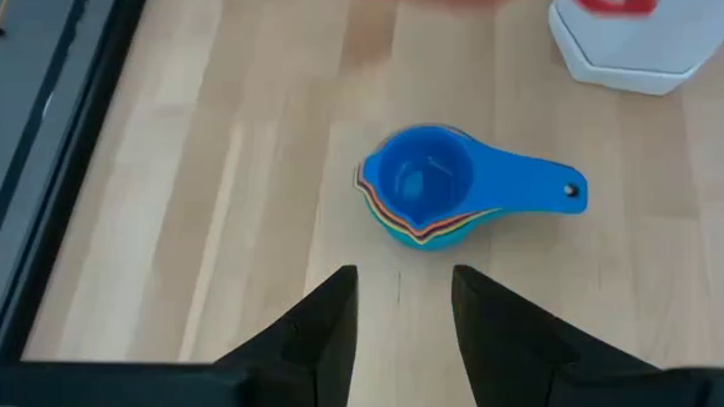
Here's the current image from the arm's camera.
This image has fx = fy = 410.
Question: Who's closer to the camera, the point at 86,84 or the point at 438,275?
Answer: The point at 438,275

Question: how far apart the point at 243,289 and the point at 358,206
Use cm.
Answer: About 11.4 centimeters

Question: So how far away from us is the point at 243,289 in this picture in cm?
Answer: About 32.5 centimeters

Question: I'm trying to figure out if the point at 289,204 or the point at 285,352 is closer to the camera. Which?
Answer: The point at 285,352

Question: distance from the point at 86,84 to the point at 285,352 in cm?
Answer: About 45.3 centimeters

